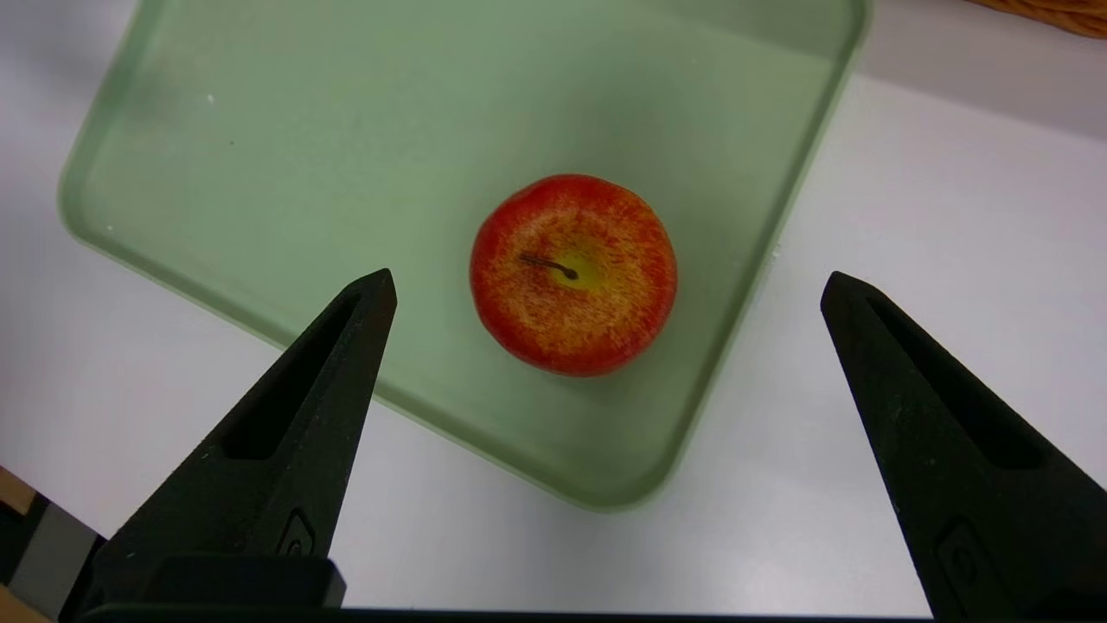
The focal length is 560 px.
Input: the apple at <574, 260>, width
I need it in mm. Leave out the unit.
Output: 73
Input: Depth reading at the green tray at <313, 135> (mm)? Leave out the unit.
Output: 303
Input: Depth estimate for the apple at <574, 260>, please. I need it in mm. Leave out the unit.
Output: 199
